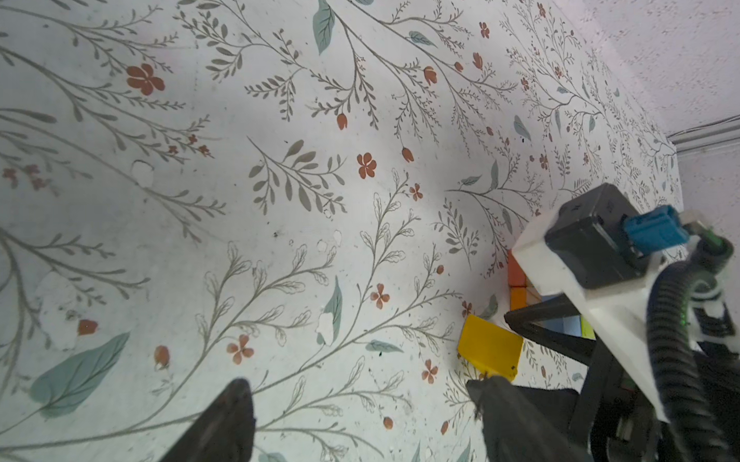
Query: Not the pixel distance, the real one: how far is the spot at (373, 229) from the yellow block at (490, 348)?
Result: I get 4.7 inches.
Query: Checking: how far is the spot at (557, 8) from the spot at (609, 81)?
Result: About 6.2 inches, straight-line.
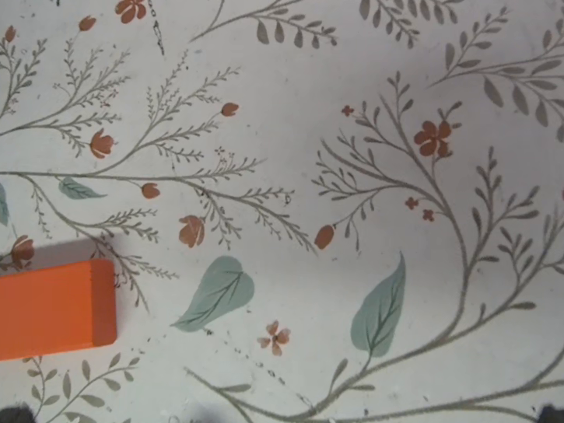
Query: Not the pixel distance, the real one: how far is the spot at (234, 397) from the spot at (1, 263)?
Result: I get 4.5 inches.
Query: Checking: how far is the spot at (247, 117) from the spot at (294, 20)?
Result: About 1.6 inches, straight-line.
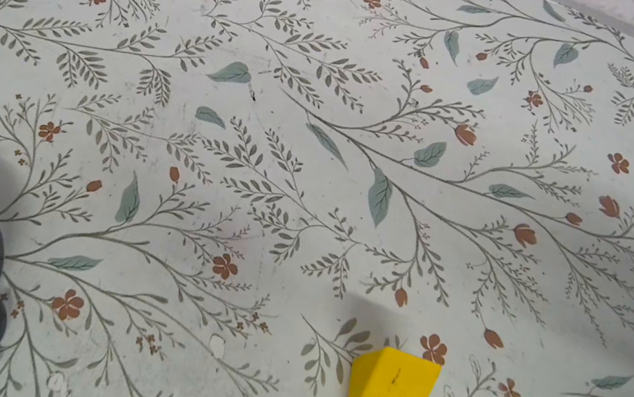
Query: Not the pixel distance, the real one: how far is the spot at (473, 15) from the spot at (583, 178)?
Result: I get 5.9 inches.
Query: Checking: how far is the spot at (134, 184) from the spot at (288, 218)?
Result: About 3.9 inches, straight-line.
